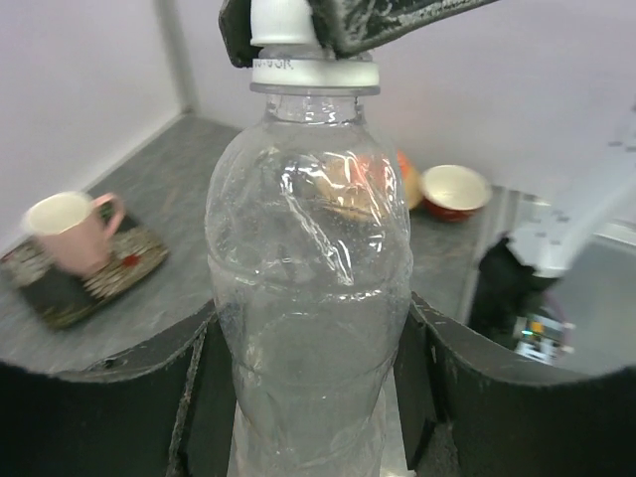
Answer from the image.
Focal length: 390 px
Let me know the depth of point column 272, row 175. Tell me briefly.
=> It's roughly 8.7 cm from the lens.
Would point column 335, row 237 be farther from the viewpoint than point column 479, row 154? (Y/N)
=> N
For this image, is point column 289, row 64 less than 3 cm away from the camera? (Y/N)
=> N
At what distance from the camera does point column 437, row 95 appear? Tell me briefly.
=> 69.9 cm, roughly.
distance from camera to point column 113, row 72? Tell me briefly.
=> I'd say 74.6 cm.
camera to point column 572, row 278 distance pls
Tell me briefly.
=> About 63.6 cm.
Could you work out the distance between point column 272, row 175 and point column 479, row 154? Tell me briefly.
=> It's about 74.6 cm.
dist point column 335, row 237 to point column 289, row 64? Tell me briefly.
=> It comes to 3.9 cm.
